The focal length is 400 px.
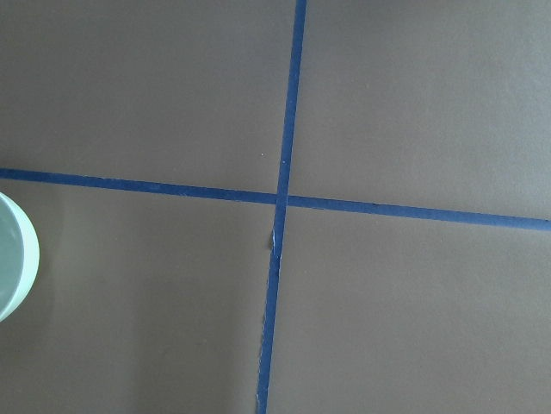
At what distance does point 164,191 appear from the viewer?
1.240 ft

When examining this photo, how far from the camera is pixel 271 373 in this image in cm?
36.2

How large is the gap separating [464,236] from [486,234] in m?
0.02

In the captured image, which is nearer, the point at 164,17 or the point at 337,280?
the point at 337,280

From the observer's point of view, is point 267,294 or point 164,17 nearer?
point 267,294

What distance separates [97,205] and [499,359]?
1.305 feet

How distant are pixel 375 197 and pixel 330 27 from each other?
17.2 centimetres

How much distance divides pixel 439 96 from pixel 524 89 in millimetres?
83

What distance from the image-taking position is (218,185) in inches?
14.86

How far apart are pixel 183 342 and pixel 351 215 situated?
0.639 feet

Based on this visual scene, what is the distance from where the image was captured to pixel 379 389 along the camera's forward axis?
14.15 inches

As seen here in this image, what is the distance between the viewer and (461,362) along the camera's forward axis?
360 millimetres

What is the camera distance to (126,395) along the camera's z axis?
1.189 feet

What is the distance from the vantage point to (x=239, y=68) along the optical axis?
0.39 metres

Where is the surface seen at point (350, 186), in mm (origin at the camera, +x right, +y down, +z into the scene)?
(70, -18, 376)

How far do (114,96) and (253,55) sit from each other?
140mm

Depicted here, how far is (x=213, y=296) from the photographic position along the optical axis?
36.9 centimetres

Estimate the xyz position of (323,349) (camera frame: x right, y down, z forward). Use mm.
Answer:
(43, 131, 363)

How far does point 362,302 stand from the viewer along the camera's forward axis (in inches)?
14.42

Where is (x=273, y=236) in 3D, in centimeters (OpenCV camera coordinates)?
(-0.3, 2.9, 37.2)
